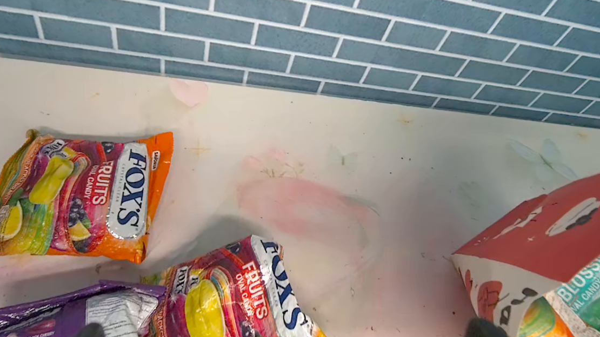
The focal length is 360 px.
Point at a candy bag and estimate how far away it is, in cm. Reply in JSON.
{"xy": [76, 194], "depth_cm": 33.7}
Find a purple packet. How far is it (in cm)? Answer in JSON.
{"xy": [22, 331], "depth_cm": 25.2}
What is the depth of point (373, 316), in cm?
37.8
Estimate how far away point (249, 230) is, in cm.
40.4
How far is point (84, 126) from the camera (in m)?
0.435
